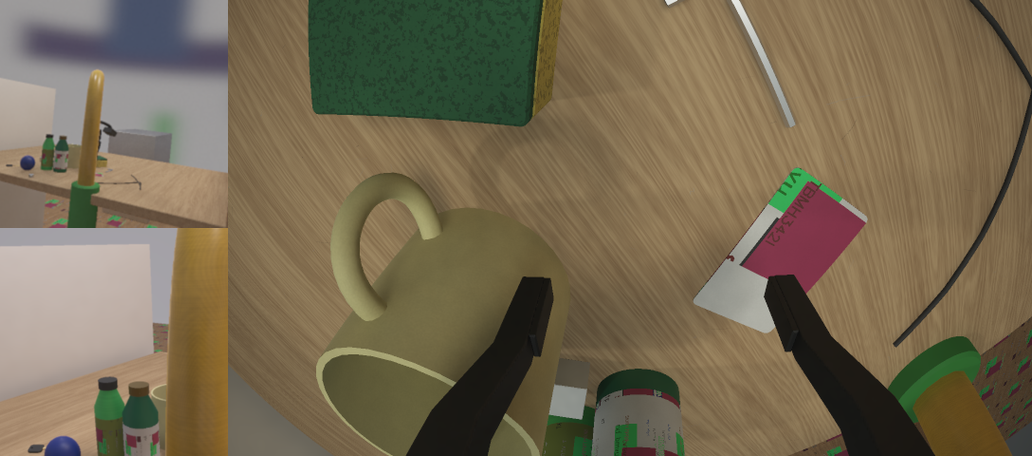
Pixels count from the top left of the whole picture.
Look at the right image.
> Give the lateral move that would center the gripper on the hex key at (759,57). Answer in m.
right 0.038 m
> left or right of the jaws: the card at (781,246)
right
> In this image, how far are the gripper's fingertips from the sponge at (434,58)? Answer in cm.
10.4 cm
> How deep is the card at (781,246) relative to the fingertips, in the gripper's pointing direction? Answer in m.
0.049 m
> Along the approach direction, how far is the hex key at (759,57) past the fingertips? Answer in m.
0.046 m
